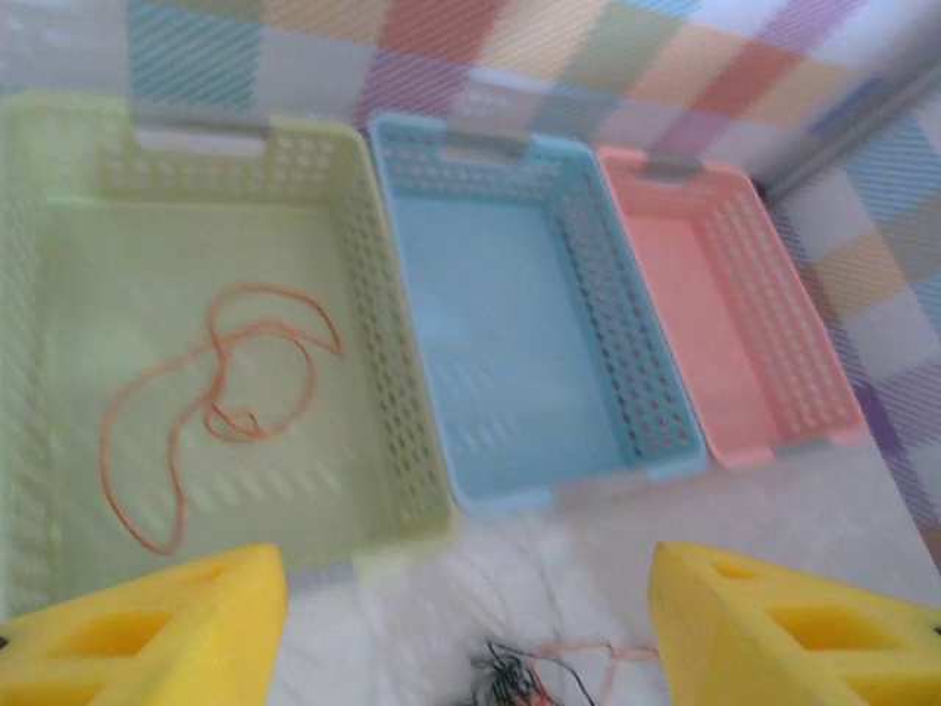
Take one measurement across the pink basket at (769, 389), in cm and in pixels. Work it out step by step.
Physical size: about 30.3 cm
Edges: (680, 163), (792, 448)
Size in the image = sqrt((792 - 680)^2 + (448 - 163)^2) = 306 px
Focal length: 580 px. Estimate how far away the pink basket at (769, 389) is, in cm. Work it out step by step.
Distance = focal length * physical size / size in the image = 580 * 30.3 / 306 = 57.4 cm
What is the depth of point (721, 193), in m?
0.618
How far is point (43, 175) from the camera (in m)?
0.352
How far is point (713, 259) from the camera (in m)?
0.637
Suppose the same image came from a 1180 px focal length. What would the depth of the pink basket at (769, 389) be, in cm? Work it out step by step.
Distance = focal length * physical size / size in the image = 1180 * 30.3 / 306 = 116.8 cm
